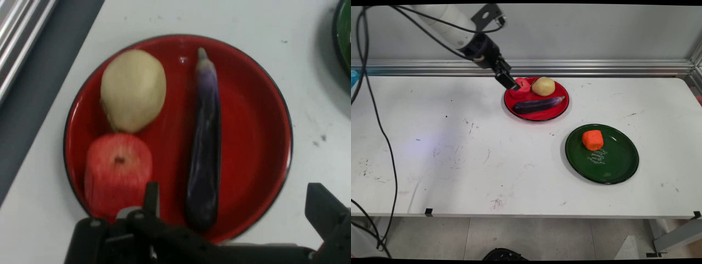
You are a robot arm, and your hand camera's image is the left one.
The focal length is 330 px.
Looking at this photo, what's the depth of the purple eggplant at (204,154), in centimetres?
34.7 cm
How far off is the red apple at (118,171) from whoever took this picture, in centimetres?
31.0 cm
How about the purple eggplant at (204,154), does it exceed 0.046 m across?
Nope
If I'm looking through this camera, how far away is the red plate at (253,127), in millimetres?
375 mm
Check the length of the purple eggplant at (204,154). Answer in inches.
7.5 in
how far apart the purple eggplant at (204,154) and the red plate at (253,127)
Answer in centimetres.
7.0 cm
